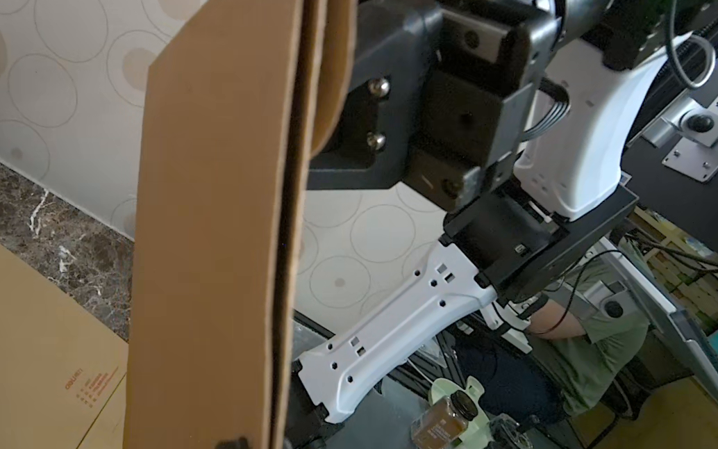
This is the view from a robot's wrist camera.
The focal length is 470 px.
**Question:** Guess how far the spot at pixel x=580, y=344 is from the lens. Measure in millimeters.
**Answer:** Estimated at 1663 mm.

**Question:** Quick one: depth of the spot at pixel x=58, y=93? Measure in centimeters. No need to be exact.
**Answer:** Roughly 60 cm from the viewpoint.

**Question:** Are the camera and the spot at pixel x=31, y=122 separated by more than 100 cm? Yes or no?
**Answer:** no

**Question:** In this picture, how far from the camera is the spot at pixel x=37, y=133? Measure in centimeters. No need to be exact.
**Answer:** The spot at pixel x=37, y=133 sits about 62 cm away.

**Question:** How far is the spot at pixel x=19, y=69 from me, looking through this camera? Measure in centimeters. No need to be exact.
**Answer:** Looks like 58 cm.

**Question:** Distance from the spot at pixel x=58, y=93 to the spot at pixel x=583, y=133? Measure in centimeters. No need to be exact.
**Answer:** Approximately 65 cm.

